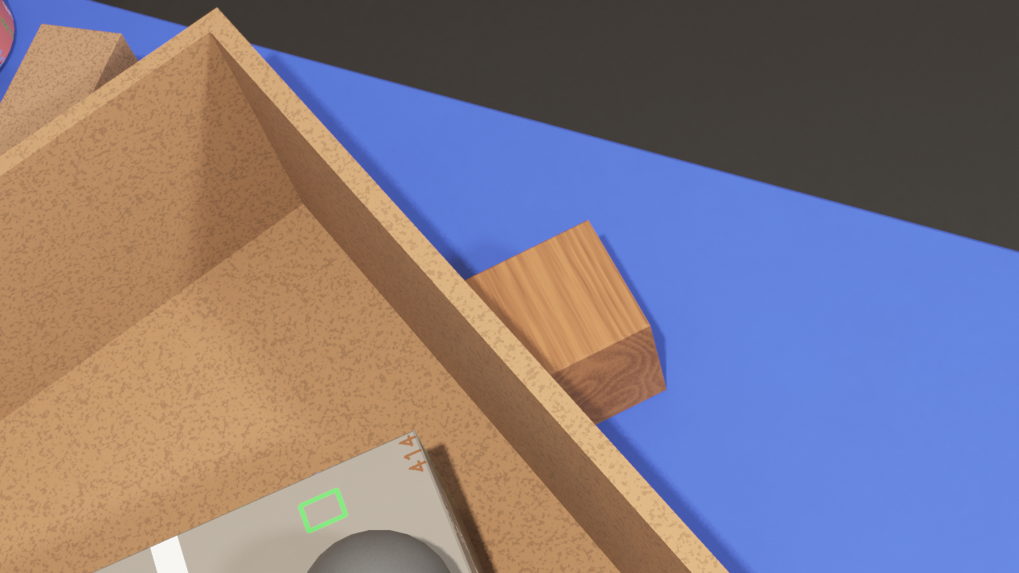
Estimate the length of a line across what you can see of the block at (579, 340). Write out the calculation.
Physical span ≈ 7.2 cm
Edges: (526, 250), (621, 411)
Span in the image = sqrt((621 - 526)^2 + (411 - 250)^2) = 187 px
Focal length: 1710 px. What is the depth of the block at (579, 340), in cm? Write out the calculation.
Distance from the camera = focal length * physical span / span in the image = 1710 * 7.2 / 187 = 65.8 cm
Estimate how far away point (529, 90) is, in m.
1.568
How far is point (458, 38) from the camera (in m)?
1.616
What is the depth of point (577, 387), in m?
0.625
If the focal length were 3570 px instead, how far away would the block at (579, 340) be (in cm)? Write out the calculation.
Distance from the camera = focal length * physical span / span in the image = 3570 * 7.2 / 187 = 137.5 cm
